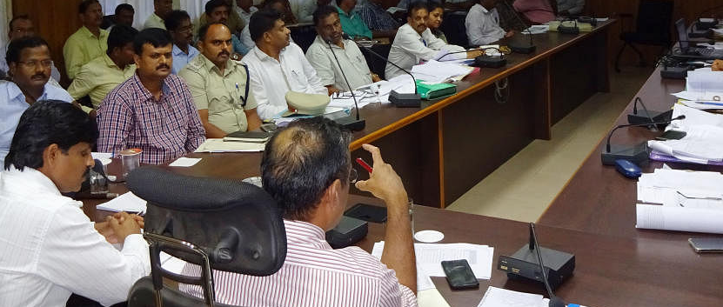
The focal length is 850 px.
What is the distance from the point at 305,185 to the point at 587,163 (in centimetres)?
171

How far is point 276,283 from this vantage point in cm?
139

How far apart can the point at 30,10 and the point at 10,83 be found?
9.21ft

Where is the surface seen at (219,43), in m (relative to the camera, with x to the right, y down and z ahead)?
(-0.68, -0.52, 4.02)

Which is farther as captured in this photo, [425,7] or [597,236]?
[425,7]

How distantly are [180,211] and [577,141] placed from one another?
5227 mm

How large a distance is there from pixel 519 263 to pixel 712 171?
1220 mm

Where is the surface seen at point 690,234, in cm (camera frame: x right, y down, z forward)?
(87, 21, 226)

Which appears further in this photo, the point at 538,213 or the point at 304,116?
the point at 538,213

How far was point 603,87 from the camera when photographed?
25.7 feet

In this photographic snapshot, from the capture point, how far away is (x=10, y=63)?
346 cm

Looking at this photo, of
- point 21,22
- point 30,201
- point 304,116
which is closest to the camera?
point 30,201

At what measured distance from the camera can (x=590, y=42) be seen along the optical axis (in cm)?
746

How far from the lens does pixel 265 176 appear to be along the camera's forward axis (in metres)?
1.57

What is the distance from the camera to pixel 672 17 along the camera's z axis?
29.4 ft

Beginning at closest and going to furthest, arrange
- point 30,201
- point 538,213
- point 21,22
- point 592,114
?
point 30,201
point 538,213
point 21,22
point 592,114

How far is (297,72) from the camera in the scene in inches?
180

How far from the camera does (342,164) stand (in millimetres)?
1582

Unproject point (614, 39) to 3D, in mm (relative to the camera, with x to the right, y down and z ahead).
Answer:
(2822, -1272, 9455)

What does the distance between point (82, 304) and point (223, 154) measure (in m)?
1.03

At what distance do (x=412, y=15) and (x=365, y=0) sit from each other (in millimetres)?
3541

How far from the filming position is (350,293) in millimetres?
1393
